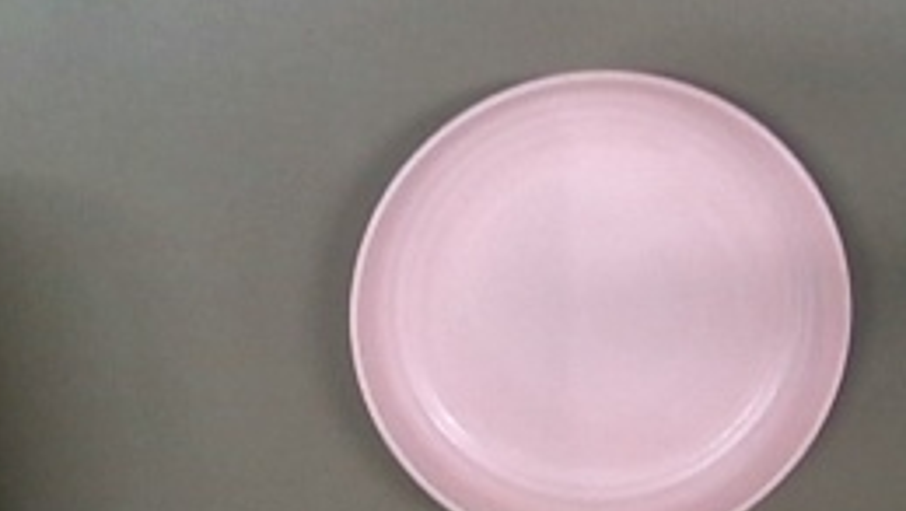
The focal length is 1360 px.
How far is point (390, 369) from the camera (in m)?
0.55
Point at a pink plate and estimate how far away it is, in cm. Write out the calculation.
Location: (596, 309)
Opposite edges: (351, 315), (851, 315)
Size in the image = 851 − 351 = 500 px
True size ≈ 20.0 cm
Distance from the camera = focal length × true size ÷ size in the image = 1360 × 20.0 ÷ 500 = 54.4 cm
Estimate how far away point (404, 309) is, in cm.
54.7
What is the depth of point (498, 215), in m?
0.55
